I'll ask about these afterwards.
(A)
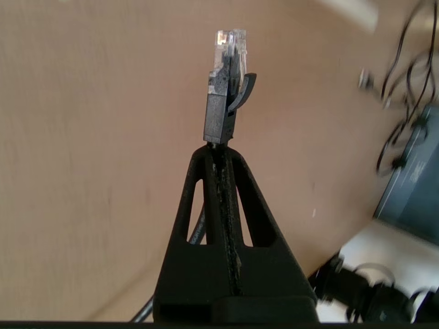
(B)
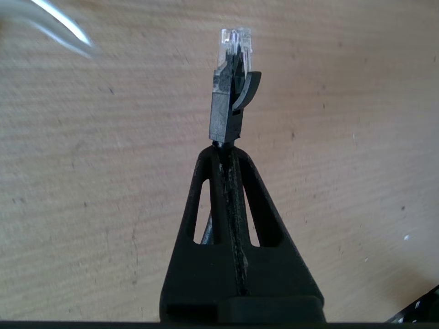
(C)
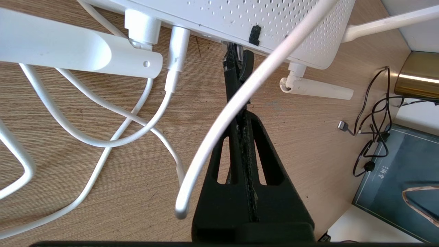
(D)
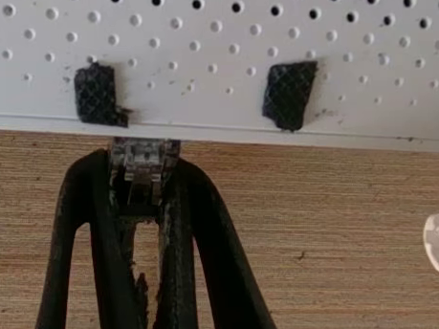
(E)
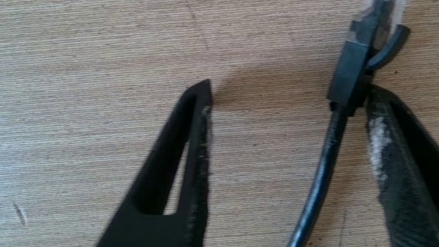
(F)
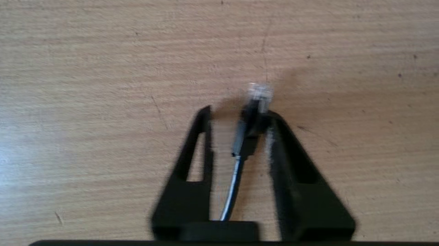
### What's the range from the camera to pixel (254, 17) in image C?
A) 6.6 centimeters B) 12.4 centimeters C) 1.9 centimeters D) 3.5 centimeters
B

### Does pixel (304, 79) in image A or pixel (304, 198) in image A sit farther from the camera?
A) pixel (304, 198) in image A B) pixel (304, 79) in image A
A

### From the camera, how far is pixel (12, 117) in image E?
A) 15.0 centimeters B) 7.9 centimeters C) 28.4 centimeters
A

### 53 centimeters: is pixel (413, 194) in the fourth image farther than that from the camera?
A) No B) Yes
A

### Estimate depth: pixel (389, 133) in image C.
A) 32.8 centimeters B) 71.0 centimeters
B

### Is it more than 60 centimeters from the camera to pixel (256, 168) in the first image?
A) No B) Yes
A

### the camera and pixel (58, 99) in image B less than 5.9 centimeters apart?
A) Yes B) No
B

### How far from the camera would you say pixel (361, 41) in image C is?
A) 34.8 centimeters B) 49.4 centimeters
A

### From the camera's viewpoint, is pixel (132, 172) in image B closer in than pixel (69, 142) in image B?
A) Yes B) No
B

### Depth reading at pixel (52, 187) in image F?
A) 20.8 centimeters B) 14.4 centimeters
B

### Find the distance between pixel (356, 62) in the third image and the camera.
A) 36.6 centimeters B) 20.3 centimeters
A

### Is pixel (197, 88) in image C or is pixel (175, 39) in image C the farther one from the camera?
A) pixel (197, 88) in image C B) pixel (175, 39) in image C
A

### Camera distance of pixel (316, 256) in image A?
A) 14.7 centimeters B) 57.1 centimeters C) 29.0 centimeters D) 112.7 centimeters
B

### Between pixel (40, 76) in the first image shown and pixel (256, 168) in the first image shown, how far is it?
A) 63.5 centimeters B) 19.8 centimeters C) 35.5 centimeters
B

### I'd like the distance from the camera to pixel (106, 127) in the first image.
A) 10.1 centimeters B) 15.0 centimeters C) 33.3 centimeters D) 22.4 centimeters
B

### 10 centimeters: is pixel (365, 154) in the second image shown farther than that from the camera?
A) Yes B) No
A

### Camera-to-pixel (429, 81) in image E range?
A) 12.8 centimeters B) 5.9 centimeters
A

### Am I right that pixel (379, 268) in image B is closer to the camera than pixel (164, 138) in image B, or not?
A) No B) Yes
A

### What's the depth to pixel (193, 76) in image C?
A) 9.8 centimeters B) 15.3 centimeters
B

